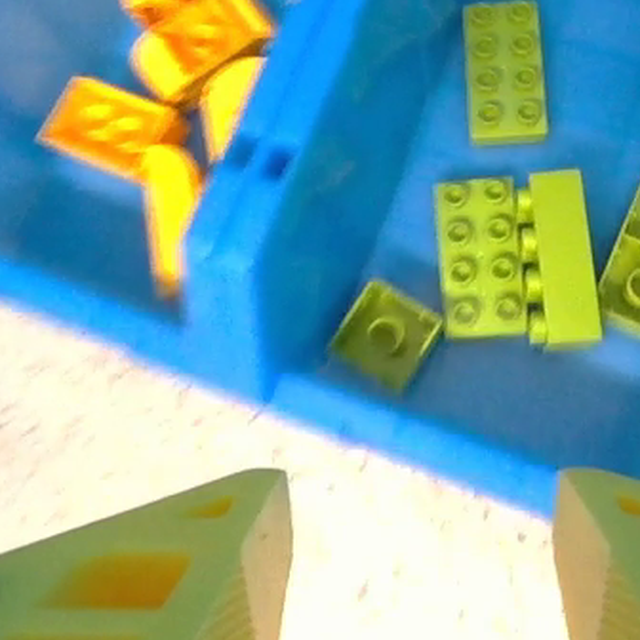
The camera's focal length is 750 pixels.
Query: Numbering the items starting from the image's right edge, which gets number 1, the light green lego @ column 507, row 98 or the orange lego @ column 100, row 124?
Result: the light green lego
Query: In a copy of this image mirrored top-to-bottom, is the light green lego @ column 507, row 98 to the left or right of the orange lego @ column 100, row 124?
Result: right
